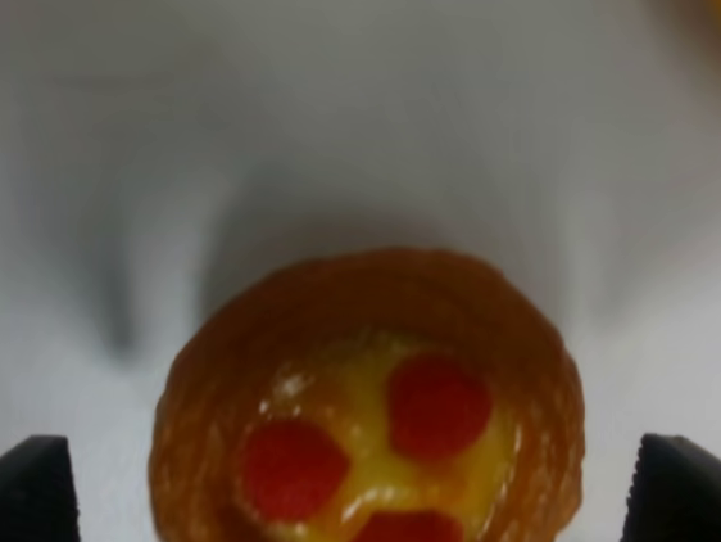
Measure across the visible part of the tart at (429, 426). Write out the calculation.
Real span ≈ 6.7 cm
Opposite edges: (154, 426), (583, 426)
Span in pixels = 583 - 154 = 429 px
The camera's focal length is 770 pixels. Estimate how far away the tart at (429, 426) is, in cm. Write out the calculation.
Depth = focal length * real span / span in pixels = 770 * 6.7 / 429 = 12.0 cm
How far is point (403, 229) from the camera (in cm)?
13.2
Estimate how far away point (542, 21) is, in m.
0.124
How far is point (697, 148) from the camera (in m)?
0.133
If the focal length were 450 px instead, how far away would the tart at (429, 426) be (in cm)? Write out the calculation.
Depth = focal length * real span / span in pixels = 450 * 6.7 / 429 = 7.0 cm
